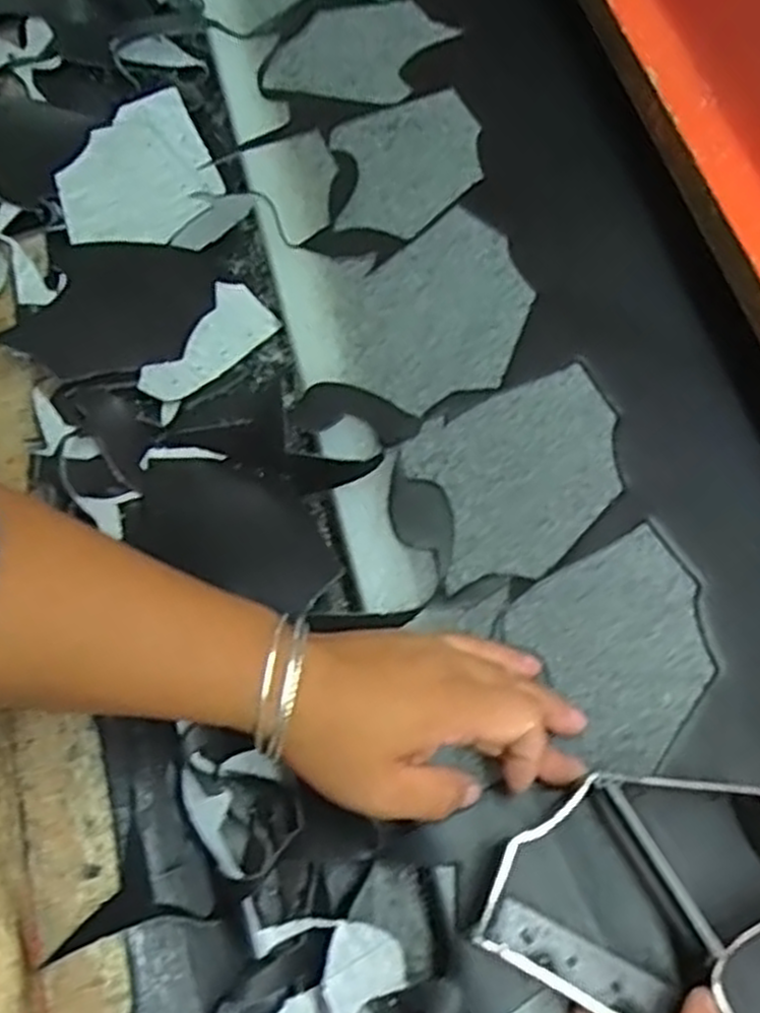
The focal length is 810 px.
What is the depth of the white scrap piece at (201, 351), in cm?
51.6
